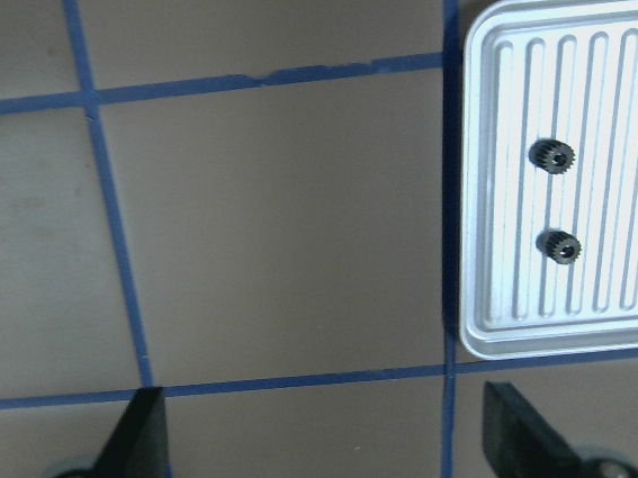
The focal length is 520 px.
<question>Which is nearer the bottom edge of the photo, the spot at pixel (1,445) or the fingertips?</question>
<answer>the spot at pixel (1,445)</answer>
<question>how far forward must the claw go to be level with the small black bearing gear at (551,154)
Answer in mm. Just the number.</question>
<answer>203</answer>
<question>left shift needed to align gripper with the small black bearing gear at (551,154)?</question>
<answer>nope</answer>
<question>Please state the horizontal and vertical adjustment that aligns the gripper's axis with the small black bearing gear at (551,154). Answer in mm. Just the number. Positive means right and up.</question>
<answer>(170, 72)</answer>
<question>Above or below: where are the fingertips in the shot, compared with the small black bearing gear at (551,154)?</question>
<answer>below</answer>
